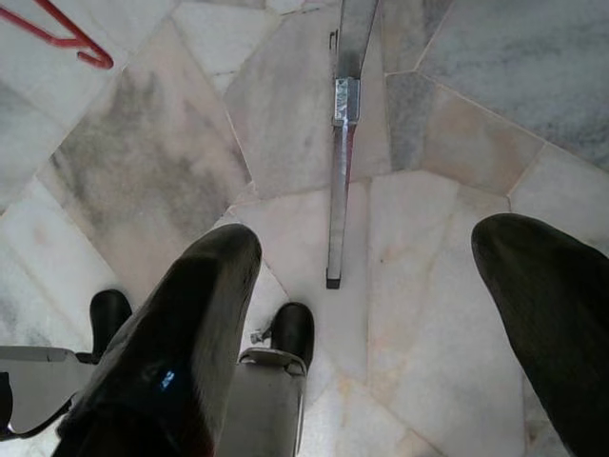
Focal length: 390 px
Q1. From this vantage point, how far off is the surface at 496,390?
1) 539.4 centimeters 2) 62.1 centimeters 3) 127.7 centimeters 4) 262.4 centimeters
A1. 2

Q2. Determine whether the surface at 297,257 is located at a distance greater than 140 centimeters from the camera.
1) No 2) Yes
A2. 1

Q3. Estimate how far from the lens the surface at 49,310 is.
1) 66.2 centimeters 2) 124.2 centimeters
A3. 1

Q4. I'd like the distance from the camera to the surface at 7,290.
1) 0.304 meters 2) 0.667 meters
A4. 2

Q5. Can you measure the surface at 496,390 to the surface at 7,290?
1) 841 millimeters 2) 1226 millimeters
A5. 1

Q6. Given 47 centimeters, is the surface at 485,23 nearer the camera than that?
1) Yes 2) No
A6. 2

